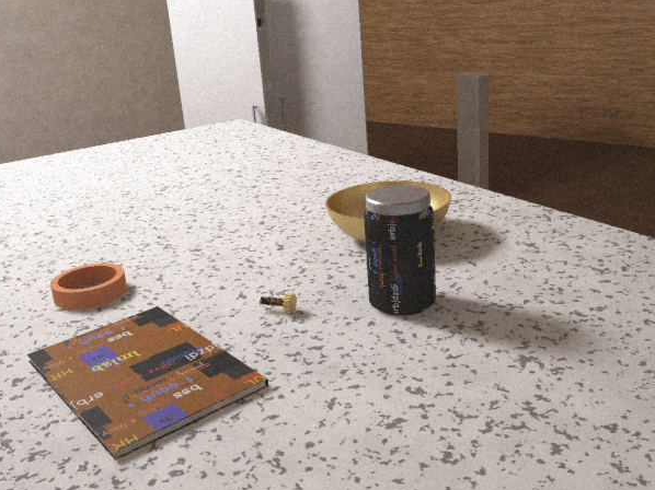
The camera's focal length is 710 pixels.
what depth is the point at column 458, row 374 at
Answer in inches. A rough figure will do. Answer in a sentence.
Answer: From the lens, the point at column 458, row 374 is about 27 in away.
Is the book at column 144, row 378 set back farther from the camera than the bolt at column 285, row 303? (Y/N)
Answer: N.
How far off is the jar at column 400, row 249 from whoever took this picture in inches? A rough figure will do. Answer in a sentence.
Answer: Measured from the camera, the jar at column 400, row 249 is 31 in away.
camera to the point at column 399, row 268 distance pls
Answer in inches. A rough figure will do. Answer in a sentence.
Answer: Relative to the camera, the point at column 399, row 268 sits at a depth of 31 in.
